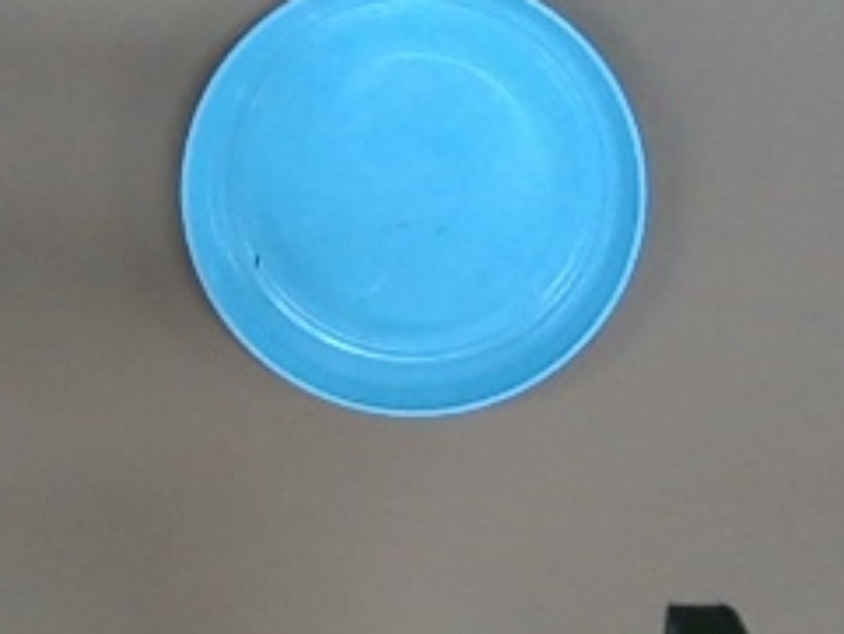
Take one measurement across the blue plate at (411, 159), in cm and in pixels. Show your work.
True span: about 19.7 cm
Opposite edges: (183, 192), (646, 192)
Span in the image = 646 - 183 = 463 px
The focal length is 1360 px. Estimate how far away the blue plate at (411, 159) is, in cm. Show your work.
Distance = focal length * true span / span in the image = 1360 * 19.7 / 463 = 57.9 cm
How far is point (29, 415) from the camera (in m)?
0.633
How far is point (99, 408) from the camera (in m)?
0.631
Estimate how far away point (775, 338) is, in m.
0.607
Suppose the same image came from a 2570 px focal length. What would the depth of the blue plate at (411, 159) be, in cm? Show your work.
Distance = focal length * true span / span in the image = 2570 * 19.7 / 463 = 109.3 cm
